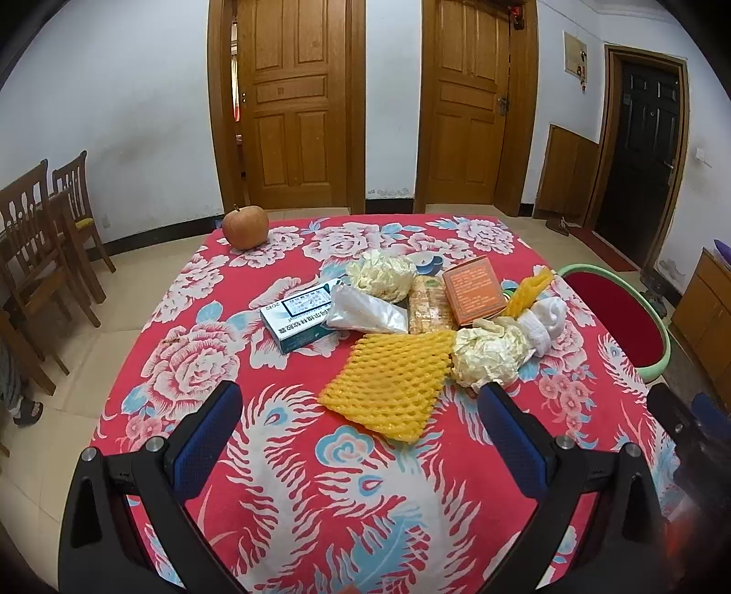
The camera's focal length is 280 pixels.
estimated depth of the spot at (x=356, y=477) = 0.15 m
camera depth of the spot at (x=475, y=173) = 2.06 m
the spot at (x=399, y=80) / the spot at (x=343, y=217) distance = 1.53 m
